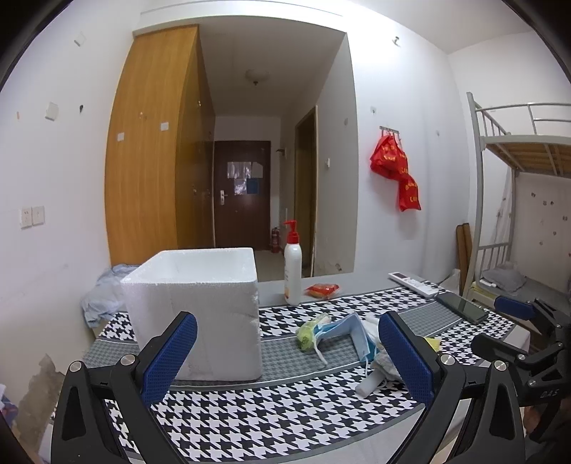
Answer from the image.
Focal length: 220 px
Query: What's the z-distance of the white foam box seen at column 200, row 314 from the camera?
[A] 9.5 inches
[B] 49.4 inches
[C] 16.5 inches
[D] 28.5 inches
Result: [A]
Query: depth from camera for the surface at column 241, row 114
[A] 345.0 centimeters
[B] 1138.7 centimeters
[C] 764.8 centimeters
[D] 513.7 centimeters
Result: [A]
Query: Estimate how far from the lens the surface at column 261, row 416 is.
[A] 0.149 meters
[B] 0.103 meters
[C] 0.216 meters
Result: [C]
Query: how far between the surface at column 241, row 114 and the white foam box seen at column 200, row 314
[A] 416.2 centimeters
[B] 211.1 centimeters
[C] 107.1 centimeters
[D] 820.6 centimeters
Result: [A]
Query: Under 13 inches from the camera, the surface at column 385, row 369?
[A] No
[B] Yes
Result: [B]
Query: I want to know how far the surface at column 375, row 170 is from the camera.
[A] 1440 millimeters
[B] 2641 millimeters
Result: [A]
